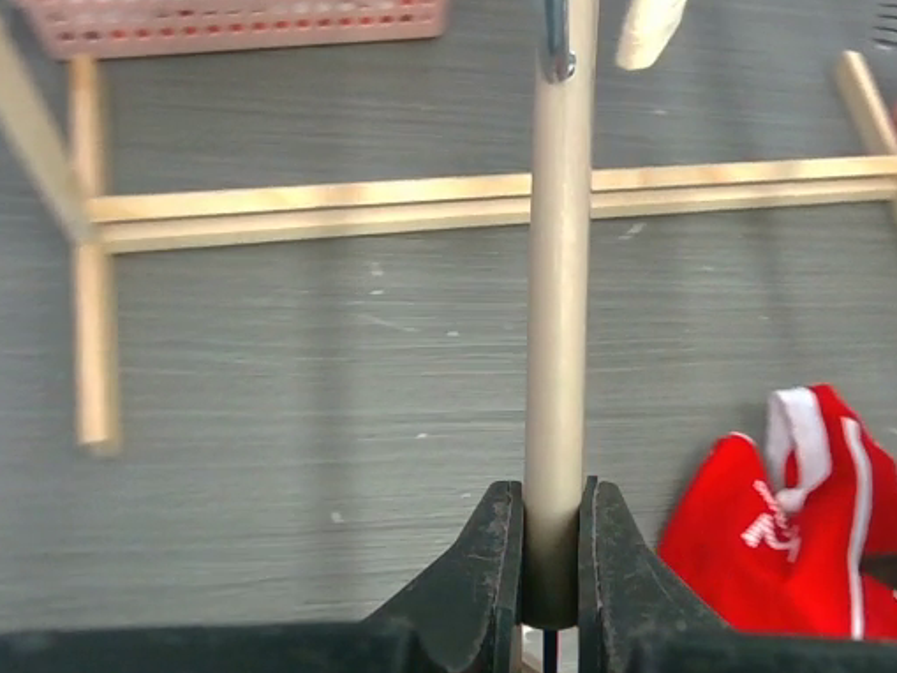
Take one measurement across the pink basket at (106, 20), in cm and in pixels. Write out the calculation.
Physical size ≈ 27.0 cm
Edge pixels: (30, 21), (446, 21)
Size in the image = 446 - 30 = 416 px
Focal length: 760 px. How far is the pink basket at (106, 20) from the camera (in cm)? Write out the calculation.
Depth = focal length · physical size / size in the image = 760 · 27.0 / 416 = 49.3 cm
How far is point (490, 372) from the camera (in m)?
0.49
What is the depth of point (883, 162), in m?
0.59
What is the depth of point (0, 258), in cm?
44.7
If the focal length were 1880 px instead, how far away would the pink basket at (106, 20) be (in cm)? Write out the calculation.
Depth = focal length · physical size / size in the image = 1880 · 27.0 / 416 = 122.0 cm
